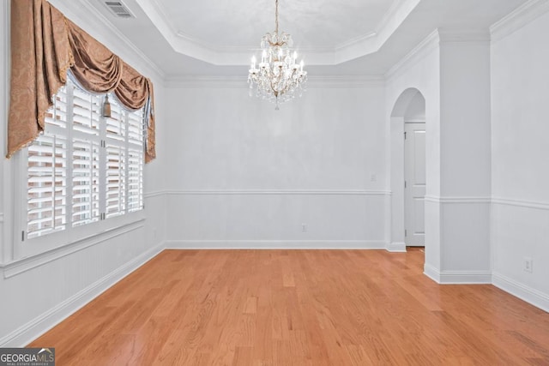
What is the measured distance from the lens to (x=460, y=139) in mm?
4102

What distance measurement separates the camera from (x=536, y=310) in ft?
10.6

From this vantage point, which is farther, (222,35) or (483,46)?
(222,35)

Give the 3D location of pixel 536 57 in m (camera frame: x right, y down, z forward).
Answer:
(2.62, -1.26, 3.37)

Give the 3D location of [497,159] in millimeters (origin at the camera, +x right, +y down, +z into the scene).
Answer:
(2626, -272, 3961)

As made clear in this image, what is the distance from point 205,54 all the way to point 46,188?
328 centimetres

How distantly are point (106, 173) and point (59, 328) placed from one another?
1.67 metres

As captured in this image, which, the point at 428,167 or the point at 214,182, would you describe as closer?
the point at 428,167

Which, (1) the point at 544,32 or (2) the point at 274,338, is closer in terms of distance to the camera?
(2) the point at 274,338

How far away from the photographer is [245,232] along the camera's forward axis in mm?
5992

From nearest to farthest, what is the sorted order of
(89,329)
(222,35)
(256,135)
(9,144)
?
(9,144)
(89,329)
(222,35)
(256,135)

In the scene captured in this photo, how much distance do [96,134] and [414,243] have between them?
5371 mm

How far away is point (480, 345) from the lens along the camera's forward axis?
2564mm

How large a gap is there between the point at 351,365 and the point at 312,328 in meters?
0.59

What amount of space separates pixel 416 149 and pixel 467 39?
7.71ft

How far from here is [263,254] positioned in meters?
5.57

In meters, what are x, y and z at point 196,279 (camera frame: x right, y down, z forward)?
(-0.99, 1.21, 4.24)

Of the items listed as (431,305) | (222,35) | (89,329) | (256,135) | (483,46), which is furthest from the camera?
(256,135)

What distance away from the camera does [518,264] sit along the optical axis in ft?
11.9

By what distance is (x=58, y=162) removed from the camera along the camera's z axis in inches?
115

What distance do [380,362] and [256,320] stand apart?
1119 mm

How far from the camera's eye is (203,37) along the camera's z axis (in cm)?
489

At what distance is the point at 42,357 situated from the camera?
7.84 feet
